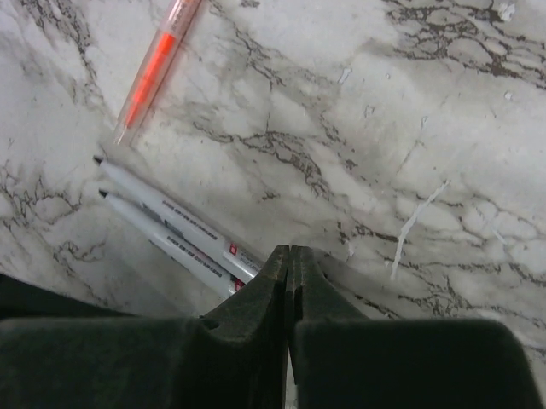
In this image, the depth of the point at column 499, row 43 is roughly 12.1cm.
Measured from the camera, the point at column 366, row 219 is 14.2cm away.
The depth of the point at column 58, row 216 is 20.2cm.
When the point at column 335, row 106 and the point at column 69, row 202 are compared by distance to the camera, the closer is the point at column 335, row 106.
The depth of the point at column 87, row 296 minus the depth of the point at column 464, row 107 comes out to 7.2cm.
The real-world distance between the point at column 335, row 106 and the point at column 69, row 202 is approximately 14.4cm.
